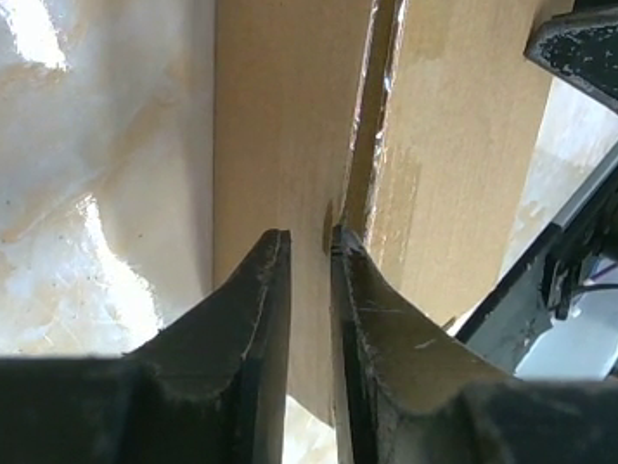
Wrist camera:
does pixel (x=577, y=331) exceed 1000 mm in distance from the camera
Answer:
No
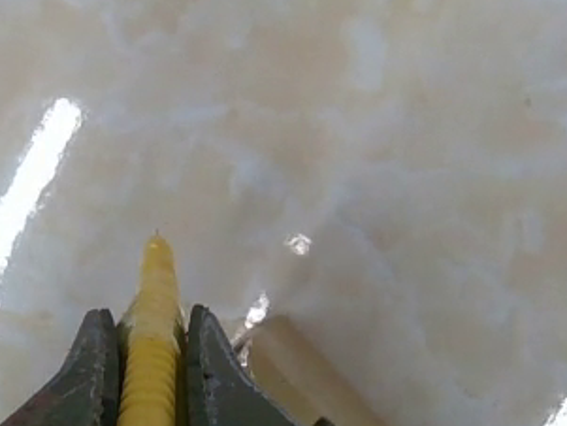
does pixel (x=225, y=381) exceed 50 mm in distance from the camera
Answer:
Yes
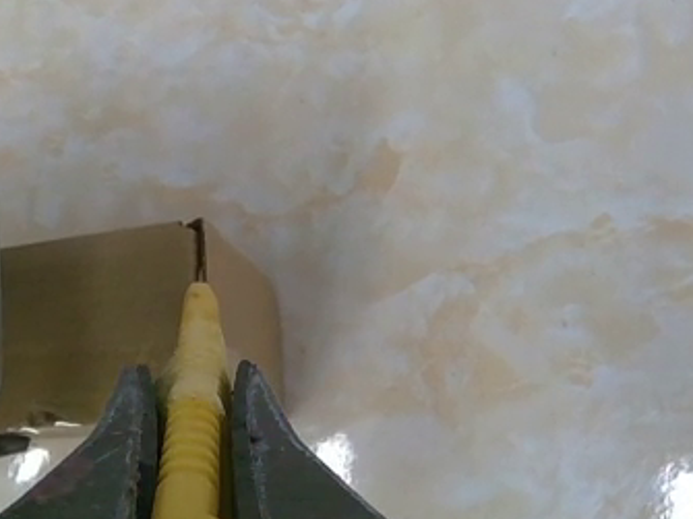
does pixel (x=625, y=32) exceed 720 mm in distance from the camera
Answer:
No
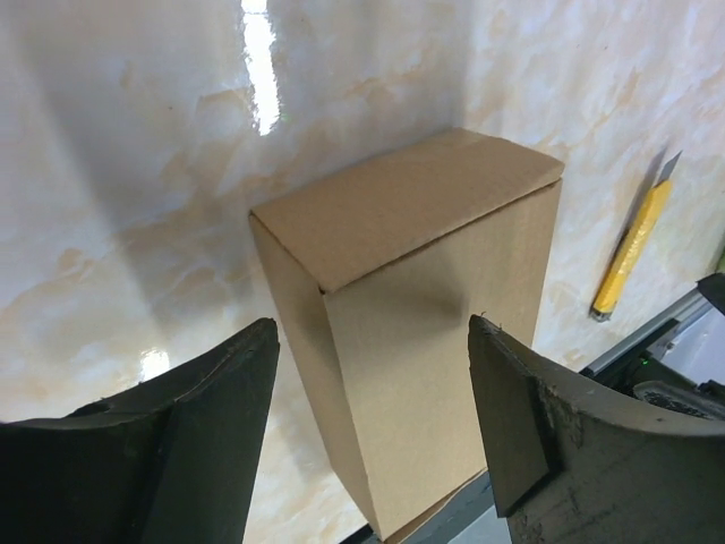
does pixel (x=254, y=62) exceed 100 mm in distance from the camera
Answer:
Yes
